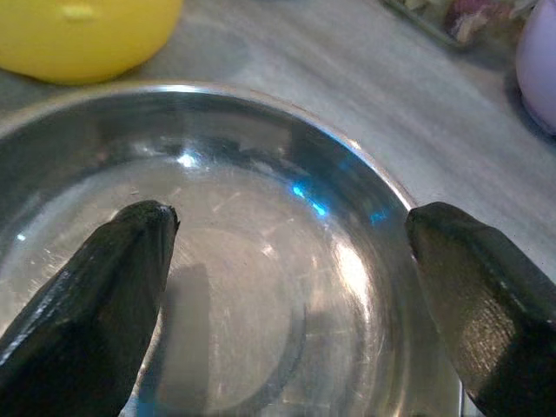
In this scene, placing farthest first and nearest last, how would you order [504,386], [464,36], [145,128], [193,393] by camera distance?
[464,36] > [145,128] > [193,393] > [504,386]

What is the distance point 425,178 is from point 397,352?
3.76 inches

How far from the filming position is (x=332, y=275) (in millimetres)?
138

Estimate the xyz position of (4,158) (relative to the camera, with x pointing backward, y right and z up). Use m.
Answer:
(-0.107, -0.084, 0.014)

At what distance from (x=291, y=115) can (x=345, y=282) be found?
0.229 feet

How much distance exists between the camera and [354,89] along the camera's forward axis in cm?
20.8

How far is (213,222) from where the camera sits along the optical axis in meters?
0.14

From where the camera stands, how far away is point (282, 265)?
0.14 metres

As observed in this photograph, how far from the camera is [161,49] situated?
0.17m

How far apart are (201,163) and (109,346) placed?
96 mm

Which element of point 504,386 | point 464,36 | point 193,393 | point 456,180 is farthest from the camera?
point 464,36

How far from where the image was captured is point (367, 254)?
0.14m

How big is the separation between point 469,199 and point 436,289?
0.12m

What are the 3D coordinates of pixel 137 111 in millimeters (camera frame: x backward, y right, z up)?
(-129, -52, 34)

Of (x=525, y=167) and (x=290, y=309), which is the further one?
(x=525, y=167)

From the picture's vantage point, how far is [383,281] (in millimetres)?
132

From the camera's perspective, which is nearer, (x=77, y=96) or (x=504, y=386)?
(x=504, y=386)

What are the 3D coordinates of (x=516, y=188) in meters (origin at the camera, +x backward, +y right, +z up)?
(-0.203, 0.138, 0.008)

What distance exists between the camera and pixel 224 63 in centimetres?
18.5

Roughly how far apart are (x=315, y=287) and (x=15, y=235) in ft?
0.34

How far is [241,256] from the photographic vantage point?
136 mm

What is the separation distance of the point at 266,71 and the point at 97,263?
153 millimetres

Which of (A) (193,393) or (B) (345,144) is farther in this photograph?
(B) (345,144)
